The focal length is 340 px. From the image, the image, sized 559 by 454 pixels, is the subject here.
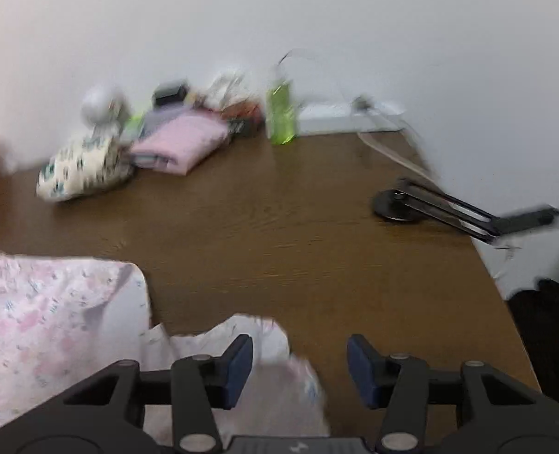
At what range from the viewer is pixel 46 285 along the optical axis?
0.291 m

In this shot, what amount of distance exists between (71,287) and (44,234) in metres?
0.187

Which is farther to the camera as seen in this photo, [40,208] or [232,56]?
[232,56]

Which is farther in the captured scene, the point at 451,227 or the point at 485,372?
the point at 451,227

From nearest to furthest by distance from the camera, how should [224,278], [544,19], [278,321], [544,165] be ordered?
[278,321] < [224,278] < [544,19] < [544,165]

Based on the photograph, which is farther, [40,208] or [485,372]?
[40,208]

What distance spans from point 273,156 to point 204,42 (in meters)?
0.280

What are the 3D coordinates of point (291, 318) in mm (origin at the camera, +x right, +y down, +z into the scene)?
(8, 66, 248)

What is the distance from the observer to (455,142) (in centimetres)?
60.5

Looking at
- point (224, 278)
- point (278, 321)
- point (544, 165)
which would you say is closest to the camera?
point (278, 321)

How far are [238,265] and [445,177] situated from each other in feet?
1.728

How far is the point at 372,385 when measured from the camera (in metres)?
0.088

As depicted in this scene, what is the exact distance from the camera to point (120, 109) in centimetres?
61.6

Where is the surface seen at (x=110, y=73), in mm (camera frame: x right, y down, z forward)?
(-344, -318, 598)

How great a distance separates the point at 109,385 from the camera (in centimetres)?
7.8

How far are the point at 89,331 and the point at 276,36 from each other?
0.532m

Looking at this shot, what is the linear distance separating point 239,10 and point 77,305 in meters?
0.524

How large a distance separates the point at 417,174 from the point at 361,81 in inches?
10.13

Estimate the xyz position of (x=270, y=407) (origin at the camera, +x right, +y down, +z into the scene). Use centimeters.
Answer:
(-0.6, 10.3, 18.0)

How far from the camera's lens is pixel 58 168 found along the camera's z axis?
1.442ft

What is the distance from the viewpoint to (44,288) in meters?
0.289

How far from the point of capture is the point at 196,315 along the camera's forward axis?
261 millimetres

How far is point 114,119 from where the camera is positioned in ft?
2.000
